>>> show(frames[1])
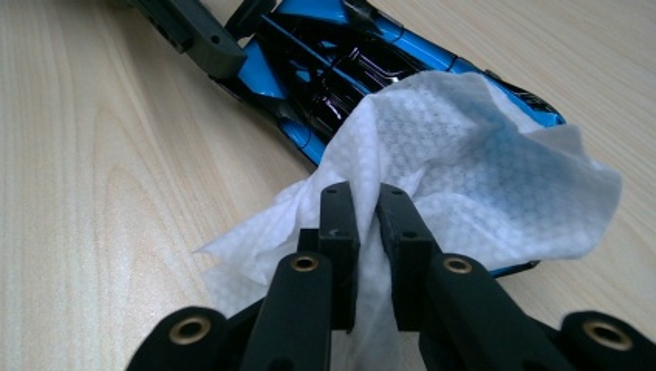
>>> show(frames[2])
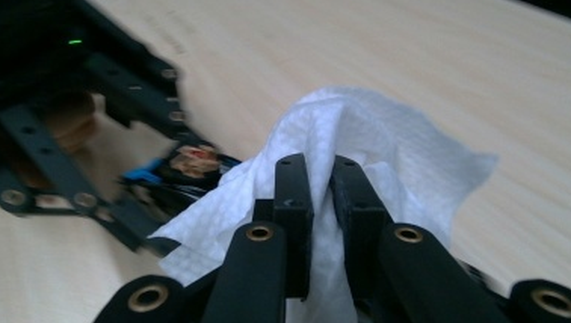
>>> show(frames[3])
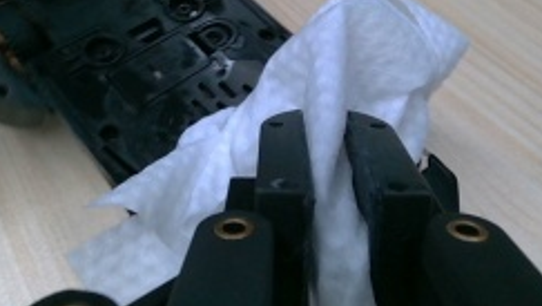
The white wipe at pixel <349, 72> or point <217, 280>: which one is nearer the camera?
point <217, 280>

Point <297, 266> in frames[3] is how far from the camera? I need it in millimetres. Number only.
76

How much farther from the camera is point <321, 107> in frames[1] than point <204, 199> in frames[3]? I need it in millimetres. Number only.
45

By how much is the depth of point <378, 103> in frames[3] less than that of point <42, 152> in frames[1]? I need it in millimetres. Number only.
30

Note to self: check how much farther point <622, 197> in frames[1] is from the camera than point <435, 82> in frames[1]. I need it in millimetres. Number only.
67

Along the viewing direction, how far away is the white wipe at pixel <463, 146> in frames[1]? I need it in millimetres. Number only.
100

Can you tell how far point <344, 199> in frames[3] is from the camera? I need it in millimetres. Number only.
87

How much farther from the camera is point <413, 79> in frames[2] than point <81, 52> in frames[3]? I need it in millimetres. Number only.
126

